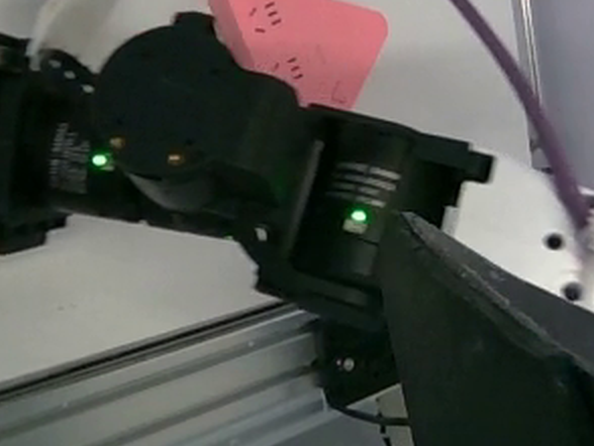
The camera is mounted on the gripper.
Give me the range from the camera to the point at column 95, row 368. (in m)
0.502 m

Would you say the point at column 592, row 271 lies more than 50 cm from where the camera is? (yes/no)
No

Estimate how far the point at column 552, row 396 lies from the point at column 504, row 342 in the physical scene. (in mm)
12 mm

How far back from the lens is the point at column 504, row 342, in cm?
9.7 cm

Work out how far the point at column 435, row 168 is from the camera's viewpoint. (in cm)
32.6 cm

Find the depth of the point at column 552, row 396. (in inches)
3.4 in

